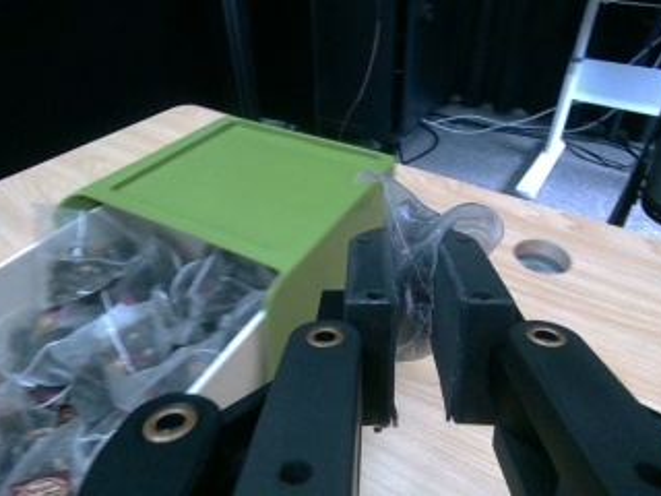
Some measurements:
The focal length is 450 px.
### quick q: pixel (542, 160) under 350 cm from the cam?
yes

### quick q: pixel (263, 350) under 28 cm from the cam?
yes

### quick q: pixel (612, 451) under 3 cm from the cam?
no

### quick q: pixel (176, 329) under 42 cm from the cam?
yes

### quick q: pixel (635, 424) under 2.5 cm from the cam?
no

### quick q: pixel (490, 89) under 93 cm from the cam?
no

